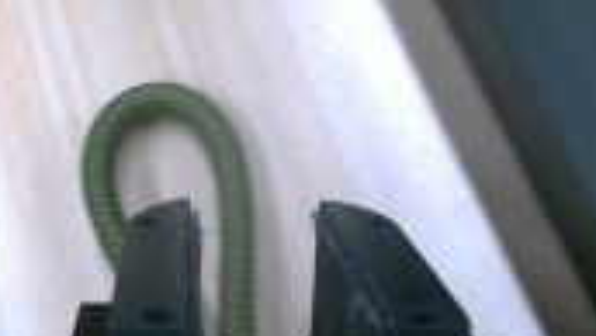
distance camera to the spot at pixel [583, 316] (cm):
13.8
viewer distance to the spot at pixel [251, 323] (cm):
14.0
farther from viewpoint the spot at pixel [441, 330] vs the spot at pixel [98, 50]:
spot at pixel [98, 50]
the spot at pixel [50, 237] depth from viewpoint (cm):
15.2
